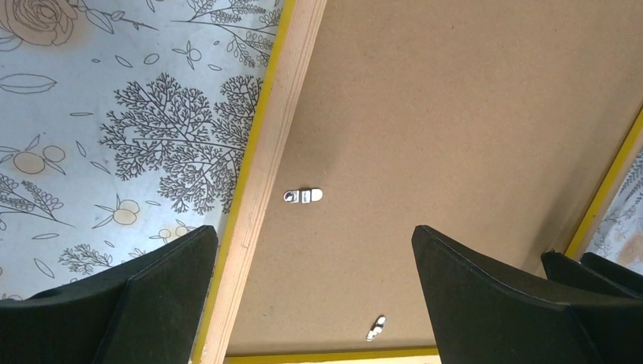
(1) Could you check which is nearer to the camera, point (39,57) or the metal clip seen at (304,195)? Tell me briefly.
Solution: It looks like point (39,57) is nearer.
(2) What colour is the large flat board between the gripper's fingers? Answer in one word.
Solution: Brown
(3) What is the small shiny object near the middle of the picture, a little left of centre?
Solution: It is a small silver metal piece with rounded ends, like a clip or catch.
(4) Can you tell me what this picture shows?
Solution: Two dark gripper fingers reach over a flat brown board with a pale wooden, yellow-edged border and two small metal pieces on it, lying on a white surface patterned with flowers and plants.
